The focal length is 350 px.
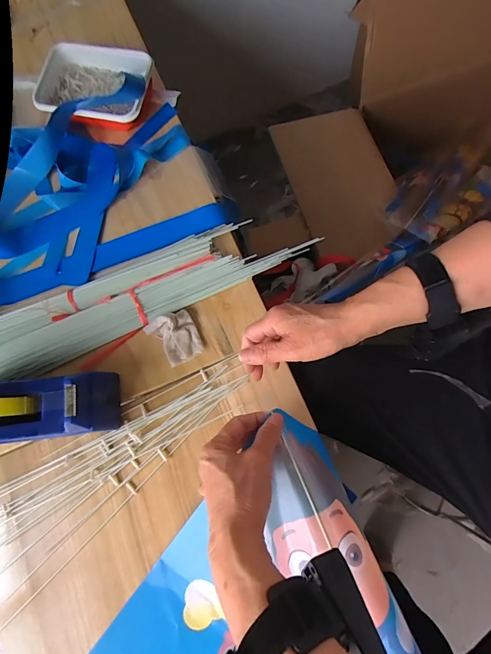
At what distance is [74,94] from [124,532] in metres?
0.630

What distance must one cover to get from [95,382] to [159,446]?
0.110 m

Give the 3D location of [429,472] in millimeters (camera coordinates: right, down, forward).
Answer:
(219, 173, 414)

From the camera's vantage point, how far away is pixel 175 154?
20.14 inches

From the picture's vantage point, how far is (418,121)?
90.5cm

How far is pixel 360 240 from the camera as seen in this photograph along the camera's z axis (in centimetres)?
68.0

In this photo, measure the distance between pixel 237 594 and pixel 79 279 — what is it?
41.5 centimetres

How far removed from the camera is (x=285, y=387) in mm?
440

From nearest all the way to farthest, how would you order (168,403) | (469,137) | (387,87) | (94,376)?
(94,376), (168,403), (387,87), (469,137)

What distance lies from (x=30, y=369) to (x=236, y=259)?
30.2 cm

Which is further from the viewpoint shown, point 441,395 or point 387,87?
point 387,87

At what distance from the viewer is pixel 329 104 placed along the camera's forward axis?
1.120 m

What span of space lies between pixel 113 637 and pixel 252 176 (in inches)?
42.37

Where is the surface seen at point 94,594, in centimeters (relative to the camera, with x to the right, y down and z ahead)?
(-17.4, 30.9, 40.2)

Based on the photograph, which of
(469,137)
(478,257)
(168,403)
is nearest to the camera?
(478,257)

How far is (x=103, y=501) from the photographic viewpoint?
16.60 inches

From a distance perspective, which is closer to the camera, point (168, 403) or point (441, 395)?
point (441, 395)

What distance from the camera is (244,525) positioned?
0.832 feet

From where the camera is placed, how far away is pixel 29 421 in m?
0.372

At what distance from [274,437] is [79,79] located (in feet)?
1.997

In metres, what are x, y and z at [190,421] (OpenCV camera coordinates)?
(-0.067, 0.115, 0.424)

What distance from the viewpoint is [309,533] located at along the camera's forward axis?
0.343 meters

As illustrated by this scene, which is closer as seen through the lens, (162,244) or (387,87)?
(162,244)
